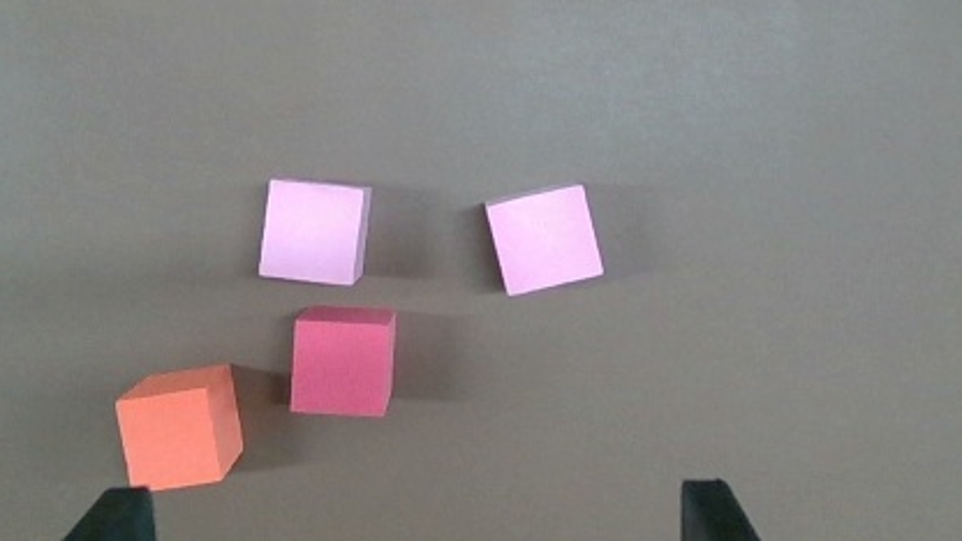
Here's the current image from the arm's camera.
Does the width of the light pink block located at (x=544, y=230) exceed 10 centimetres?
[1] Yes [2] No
2
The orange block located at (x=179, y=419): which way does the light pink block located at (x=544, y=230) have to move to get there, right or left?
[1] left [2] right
1
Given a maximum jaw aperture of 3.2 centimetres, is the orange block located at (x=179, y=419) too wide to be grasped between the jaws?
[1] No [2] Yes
2
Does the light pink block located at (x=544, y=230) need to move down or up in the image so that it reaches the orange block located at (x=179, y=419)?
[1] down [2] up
1
